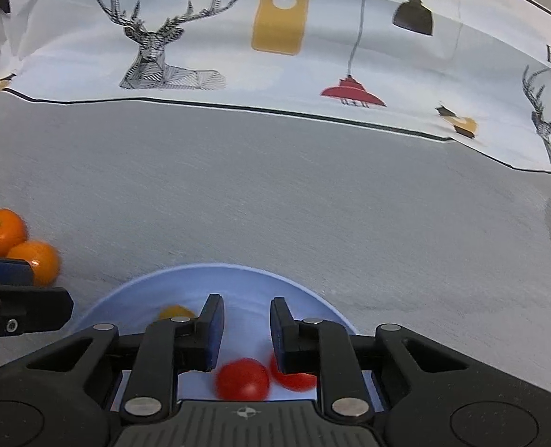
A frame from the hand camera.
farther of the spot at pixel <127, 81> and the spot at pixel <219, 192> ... spot at pixel <127, 81>
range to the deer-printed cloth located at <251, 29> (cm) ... 40
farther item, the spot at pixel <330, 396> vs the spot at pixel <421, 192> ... spot at pixel <421, 192>
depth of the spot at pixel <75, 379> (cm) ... 6
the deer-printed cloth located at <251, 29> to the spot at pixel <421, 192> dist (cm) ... 28
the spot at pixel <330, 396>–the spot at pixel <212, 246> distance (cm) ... 20
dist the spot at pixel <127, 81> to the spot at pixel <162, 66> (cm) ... 5
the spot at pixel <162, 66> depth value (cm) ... 39
